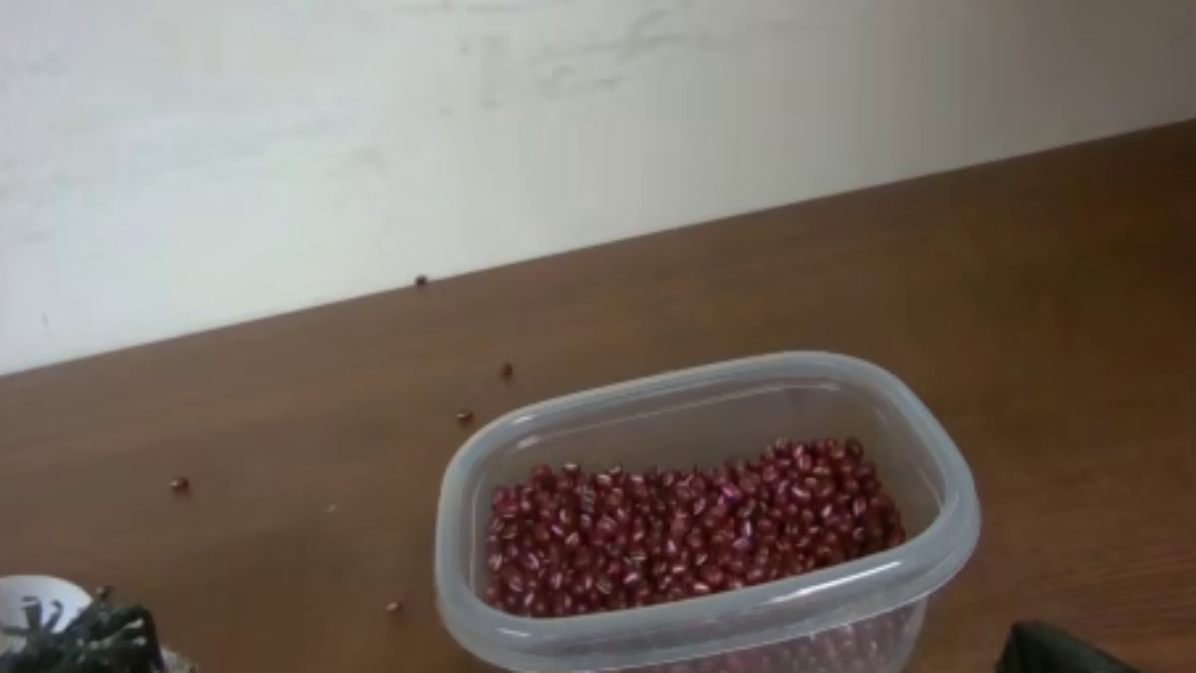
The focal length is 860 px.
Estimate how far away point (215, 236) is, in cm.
60.1
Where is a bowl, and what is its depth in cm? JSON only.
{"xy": [766, 650], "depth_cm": 24.3}
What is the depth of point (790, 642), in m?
0.243
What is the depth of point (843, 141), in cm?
61.4
